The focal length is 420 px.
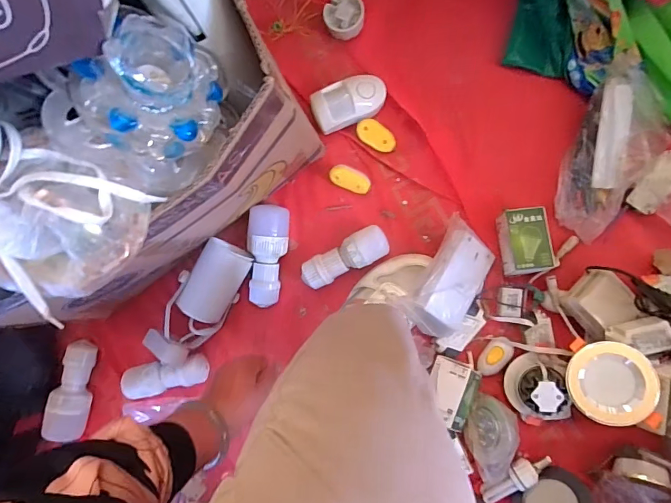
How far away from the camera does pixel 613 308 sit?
515mm

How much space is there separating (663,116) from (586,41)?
14.9 cm

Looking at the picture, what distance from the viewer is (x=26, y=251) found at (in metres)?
0.307

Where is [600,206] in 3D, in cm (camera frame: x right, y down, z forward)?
(36.4, -6.1, 57.7)

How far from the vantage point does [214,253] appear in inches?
22.83

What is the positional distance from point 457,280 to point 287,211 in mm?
254

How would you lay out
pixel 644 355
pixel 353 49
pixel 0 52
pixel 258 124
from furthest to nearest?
1. pixel 353 49
2. pixel 644 355
3. pixel 258 124
4. pixel 0 52

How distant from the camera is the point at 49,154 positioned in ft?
1.102

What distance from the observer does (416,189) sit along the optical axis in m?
0.624

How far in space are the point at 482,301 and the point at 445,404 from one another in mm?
156

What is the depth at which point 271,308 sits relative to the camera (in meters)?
0.631

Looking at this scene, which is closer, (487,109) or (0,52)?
(0,52)

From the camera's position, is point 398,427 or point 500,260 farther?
point 500,260

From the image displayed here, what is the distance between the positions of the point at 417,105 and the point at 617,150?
27.4cm

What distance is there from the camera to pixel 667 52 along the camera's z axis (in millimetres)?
521

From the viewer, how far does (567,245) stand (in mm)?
584

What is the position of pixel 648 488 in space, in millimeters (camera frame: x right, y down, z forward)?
(366, 277, 492)

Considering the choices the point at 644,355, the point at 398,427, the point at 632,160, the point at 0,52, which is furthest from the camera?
the point at 632,160

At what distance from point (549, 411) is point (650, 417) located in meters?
0.107

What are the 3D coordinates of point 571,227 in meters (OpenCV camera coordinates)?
(0.327, -0.033, 0.584)

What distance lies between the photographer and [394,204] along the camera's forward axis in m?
0.614

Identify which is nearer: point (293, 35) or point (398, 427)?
point (398, 427)

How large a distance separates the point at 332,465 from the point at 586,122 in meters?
0.588
